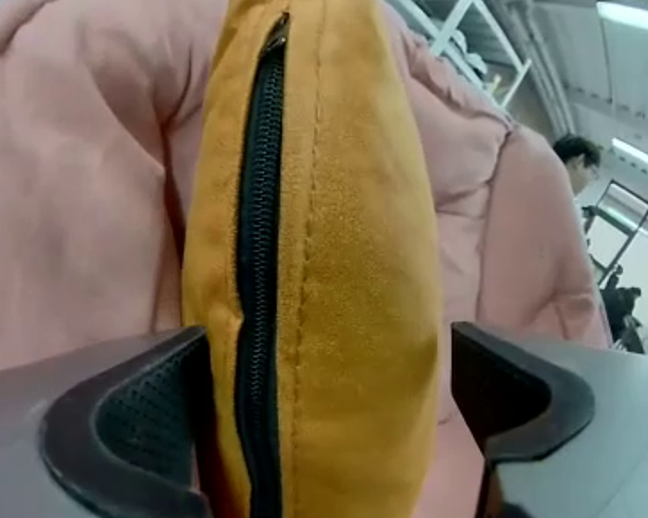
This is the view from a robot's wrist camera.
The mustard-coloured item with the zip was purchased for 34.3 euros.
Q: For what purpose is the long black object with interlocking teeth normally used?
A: Fastening an opening in fabric
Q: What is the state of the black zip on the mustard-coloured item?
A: Closed
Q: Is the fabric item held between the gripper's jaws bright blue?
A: No, the fabric item is not bright blue.
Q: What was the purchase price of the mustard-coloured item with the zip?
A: The purchase price of the item was 34.3 euros.
Q: If you measured straight from the point at 324,275 to pixel 482,163 with a ruler, what would you get?
A: I'd say 39.9cm.
Q: how far away is the point at 324,275 from the camera in this shot
A: I'd estimate 7.6cm.
Q: Is pixel 482,163 at a shallower depth than pixel 236,363? Yes or no?
A: No
